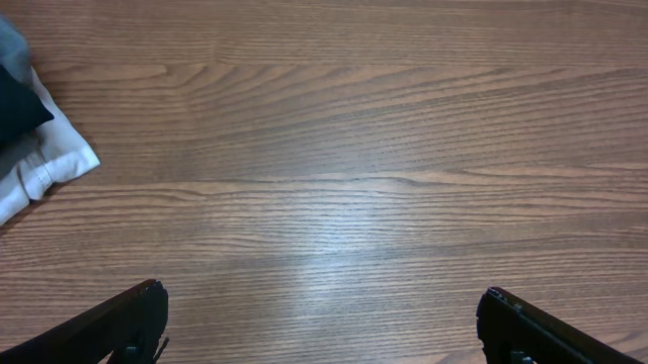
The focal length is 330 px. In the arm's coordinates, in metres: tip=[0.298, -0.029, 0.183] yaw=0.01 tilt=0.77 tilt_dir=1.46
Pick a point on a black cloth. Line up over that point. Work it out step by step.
Black cloth: at (25, 114)
Spot straight below the gripper: (296, 290)
Error right in the image ≈ -0.181 m
Error up in the image ≈ 0.107 m
Image right, in the arm's axes = (cos(yaw), sin(yaw)) = (cos(0.01), sin(0.01)) = (1.000, 0.010)
Image up, in the arm's axes = (-sin(yaw), cos(yaw)) = (-0.010, 1.000)
Move = error right * image right + error up * image up = -0.181 * (1.000, 0.010) + 0.107 * (-0.010, 1.000) = (-0.182, 0.105) m
Target = tip + move = (0.298, -0.029) + (-0.182, 0.105) = (0.116, 0.076) m
Length of the move = sqrt((-0.182)^2 + 0.105^2) = 0.210 m
Lined up before moving (within 0.02 m)? 0.210 >= 0.02, so no
